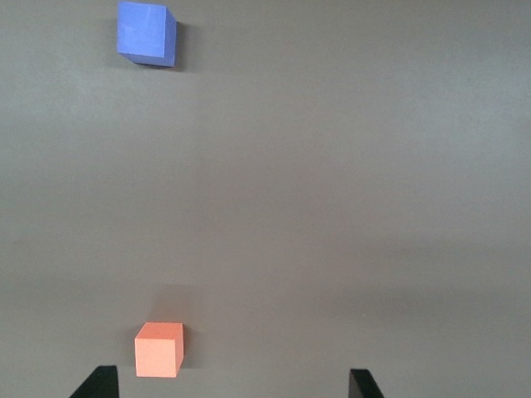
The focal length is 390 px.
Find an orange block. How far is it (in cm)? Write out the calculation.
Pixel: (159, 349)
Endpoints: (159, 322), (159, 377)
Size in pixels = 377 - 322 = 55 px
Real size ≈ 8.3 cm
Distance from the camera = focal length * real size / size in pixels = 390 * 8.3 / 55 = 58.9 cm
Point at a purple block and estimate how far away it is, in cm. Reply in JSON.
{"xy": [147, 32], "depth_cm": 47.9}
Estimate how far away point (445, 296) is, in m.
0.628
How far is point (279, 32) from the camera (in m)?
0.541
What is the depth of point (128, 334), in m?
0.638
